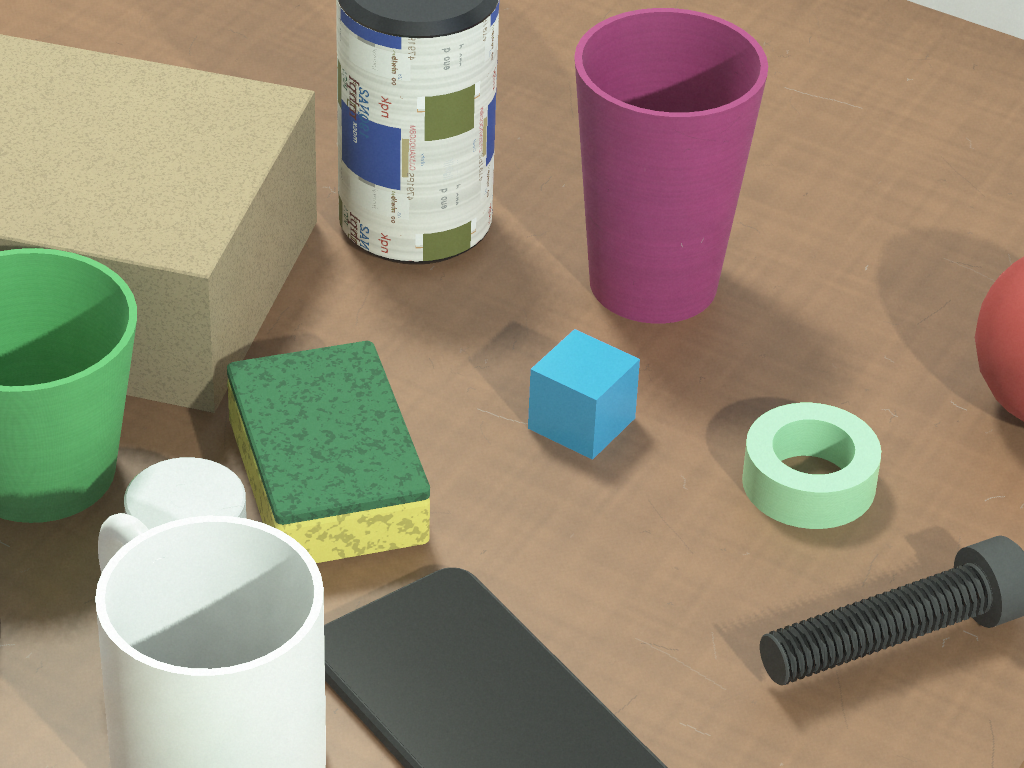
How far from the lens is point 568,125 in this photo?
1283mm

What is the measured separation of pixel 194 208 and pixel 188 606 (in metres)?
0.196

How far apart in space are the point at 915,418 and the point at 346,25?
0.277m

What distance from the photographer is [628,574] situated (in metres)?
1.063

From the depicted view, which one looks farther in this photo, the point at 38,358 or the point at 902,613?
the point at 38,358

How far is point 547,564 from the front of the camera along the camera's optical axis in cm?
106.6

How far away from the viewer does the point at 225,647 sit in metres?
0.999

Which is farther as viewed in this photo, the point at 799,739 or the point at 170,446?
the point at 170,446

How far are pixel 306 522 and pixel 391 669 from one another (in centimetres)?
7.0

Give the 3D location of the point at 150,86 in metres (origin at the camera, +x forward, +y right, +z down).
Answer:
(1.175, -0.150, -0.123)

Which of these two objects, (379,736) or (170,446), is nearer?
(379,736)

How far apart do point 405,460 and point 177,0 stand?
37.7 cm

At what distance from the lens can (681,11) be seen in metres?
1.152

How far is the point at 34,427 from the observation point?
103.2cm

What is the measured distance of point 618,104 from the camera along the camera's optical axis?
1.101 meters

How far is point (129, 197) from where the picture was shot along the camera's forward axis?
111.7 centimetres

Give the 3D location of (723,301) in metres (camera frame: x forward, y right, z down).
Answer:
(1.190, 0.089, -0.035)

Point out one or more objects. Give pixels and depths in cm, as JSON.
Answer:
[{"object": "sponge", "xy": [329, 451], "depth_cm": 106.6}, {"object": "can", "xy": [416, 125], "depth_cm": 115.1}]
